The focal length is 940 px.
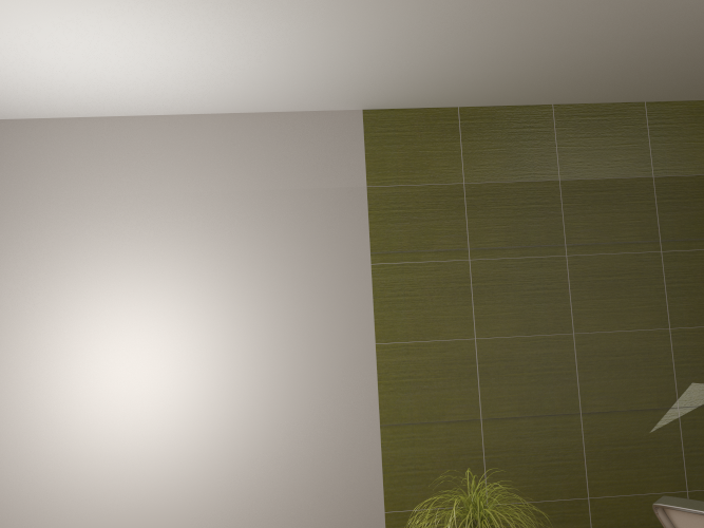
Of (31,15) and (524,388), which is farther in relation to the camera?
(524,388)

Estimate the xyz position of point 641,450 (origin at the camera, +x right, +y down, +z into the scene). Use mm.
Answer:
(1490, 960, 4763)

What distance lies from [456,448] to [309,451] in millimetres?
740

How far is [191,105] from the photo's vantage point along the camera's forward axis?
4.83 m

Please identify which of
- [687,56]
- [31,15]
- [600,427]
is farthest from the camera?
[600,427]

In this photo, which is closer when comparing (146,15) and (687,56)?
(146,15)

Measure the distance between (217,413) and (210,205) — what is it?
3.49ft

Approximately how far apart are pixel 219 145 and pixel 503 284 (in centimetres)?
166

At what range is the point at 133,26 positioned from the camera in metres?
3.87

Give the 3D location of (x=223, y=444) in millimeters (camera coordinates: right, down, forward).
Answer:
(-637, 892, 4682)

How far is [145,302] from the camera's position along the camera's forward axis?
4.79 meters

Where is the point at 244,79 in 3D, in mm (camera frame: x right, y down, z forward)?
(-513, -881, 4503)

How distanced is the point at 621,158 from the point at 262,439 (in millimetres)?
2417

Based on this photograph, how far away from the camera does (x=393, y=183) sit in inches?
195

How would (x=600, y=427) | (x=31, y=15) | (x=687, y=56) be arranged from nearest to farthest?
(x=31, y=15)
(x=687, y=56)
(x=600, y=427)

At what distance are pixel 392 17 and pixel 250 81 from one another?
0.94 m

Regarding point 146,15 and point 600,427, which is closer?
point 146,15

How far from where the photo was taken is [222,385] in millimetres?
4733

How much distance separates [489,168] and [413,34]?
1.15 metres

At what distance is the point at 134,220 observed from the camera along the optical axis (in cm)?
485

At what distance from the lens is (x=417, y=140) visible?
4992 mm

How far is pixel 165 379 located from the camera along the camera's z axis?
4.73 metres

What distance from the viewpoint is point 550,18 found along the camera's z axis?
395 cm
